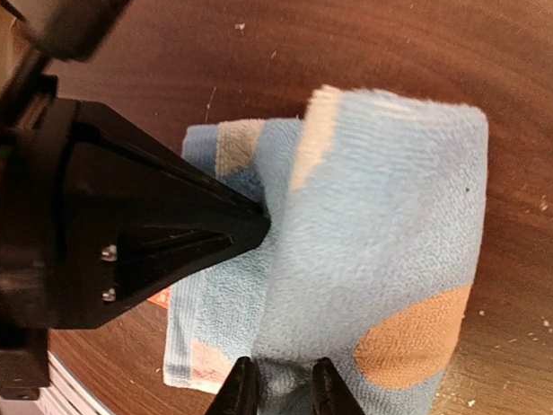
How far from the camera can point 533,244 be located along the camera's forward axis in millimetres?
93

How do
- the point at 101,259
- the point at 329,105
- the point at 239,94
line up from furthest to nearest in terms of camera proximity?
the point at 239,94
the point at 329,105
the point at 101,259

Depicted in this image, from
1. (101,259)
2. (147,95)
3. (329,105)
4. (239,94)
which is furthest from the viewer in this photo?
(147,95)

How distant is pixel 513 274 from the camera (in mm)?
97

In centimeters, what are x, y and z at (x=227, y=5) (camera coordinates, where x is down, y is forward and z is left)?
(-10.8, 13.8, 2.6)

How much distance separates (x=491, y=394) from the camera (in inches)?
3.84

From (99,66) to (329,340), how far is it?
21.7cm

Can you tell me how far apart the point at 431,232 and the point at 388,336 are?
38mm

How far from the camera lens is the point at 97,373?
0.608 ft

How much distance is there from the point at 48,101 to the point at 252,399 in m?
0.12

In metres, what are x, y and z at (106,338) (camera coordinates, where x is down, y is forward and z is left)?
(0.091, 0.177, 0.119)

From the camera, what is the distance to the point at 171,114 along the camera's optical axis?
0.15m

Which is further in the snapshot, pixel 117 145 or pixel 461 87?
pixel 461 87

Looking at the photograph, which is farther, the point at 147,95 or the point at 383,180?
the point at 147,95

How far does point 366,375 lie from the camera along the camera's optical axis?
9.1 centimetres

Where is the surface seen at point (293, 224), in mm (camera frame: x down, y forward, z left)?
(6, 102, -6)

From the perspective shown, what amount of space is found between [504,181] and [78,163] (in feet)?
0.47

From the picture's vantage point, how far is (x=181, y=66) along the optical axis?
148 millimetres

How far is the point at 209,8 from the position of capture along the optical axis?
142mm

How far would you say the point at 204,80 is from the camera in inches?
5.62

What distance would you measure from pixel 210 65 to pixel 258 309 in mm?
120

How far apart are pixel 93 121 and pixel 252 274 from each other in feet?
0.28
